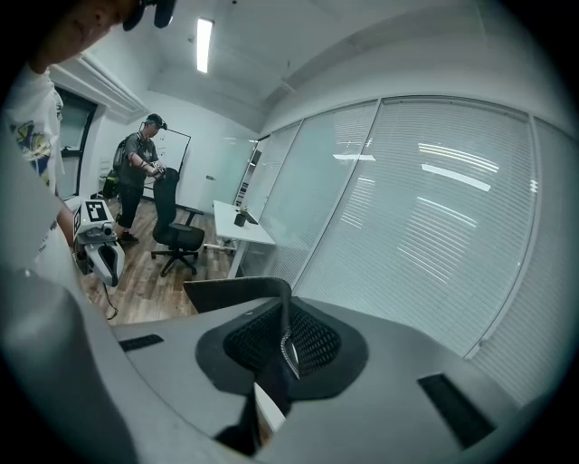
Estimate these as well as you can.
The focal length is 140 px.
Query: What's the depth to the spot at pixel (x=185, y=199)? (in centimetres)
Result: About 318.5 centimetres.
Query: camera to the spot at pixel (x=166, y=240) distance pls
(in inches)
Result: About 48.6 inches.
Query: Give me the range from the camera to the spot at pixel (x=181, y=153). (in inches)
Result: About 101.3 inches.
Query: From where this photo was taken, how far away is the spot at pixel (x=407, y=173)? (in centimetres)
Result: About 64.6 centimetres.
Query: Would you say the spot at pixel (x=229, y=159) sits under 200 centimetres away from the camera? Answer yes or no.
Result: No.
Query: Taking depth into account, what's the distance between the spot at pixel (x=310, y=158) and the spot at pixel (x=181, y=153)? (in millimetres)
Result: About 3266 millimetres.
